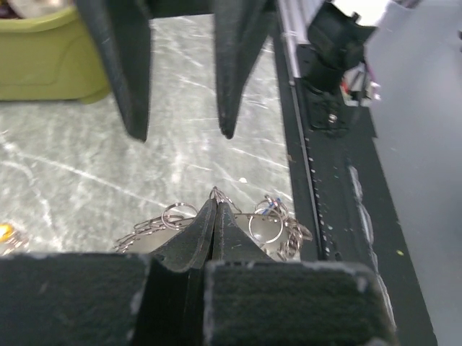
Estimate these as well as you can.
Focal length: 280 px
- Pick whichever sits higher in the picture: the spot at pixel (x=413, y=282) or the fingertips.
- The fingertips are higher in the picture.
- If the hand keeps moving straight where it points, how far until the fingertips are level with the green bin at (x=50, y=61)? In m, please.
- Roughly 0.268 m.
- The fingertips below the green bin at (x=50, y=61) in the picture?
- Yes.
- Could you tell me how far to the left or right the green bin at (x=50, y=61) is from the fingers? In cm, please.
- Probably 23.6 cm left.
